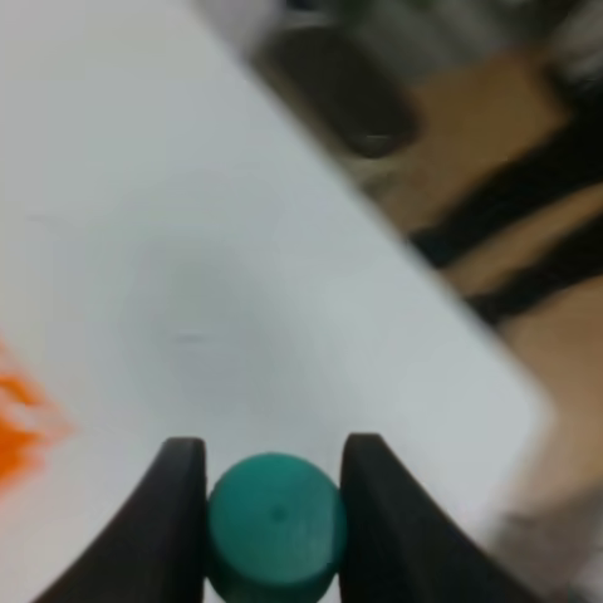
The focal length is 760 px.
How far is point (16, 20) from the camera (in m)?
0.657
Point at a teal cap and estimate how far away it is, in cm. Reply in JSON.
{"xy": [275, 509], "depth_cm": 10.6}
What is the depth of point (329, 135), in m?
1.182
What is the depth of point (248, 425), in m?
0.536
